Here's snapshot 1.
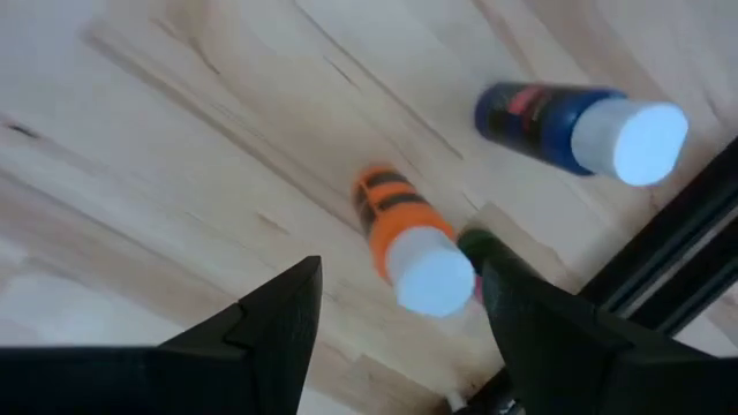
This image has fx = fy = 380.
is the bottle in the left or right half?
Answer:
Right.
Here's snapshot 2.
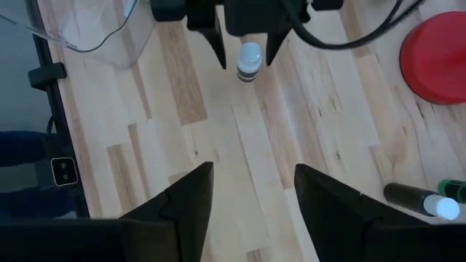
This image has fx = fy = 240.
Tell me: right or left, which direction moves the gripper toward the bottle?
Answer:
Right.
